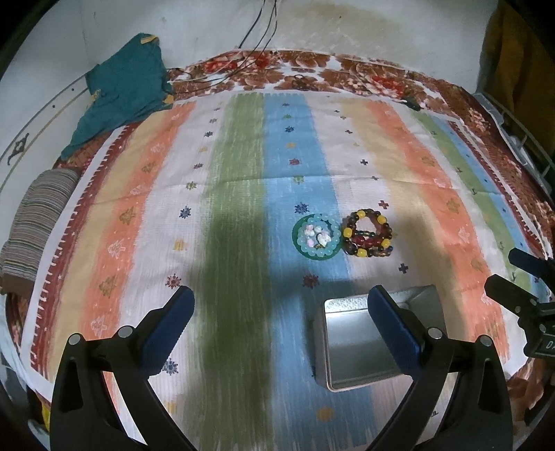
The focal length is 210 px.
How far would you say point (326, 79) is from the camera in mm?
628

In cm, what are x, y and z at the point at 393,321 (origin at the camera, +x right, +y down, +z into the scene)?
(5.0, 4.1, 7.9)

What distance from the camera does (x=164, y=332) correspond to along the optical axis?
0.073 m

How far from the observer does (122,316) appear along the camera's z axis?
0.726 feet

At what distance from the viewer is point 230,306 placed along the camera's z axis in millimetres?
245

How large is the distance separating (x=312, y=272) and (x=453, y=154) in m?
0.583

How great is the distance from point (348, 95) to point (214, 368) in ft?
2.572

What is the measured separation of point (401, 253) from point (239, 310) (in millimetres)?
248

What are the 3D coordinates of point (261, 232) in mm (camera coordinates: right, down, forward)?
(-29, 6, 306)

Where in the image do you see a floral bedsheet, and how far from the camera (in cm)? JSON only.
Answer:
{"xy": [382, 76], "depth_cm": 64.3}

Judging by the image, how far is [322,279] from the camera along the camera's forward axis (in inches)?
10.74

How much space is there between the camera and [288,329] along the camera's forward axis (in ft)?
0.765

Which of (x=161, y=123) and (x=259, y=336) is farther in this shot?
(x=161, y=123)

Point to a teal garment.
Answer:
(125, 83)

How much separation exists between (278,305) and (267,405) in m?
0.126

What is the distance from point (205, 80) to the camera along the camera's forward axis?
2.051ft

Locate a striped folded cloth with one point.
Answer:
[34,215]

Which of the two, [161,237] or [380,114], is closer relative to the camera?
[161,237]

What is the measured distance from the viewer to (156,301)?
0.240 metres

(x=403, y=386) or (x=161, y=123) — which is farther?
(x=161, y=123)

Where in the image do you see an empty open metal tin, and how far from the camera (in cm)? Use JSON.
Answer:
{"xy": [361, 342], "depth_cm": 22.2}
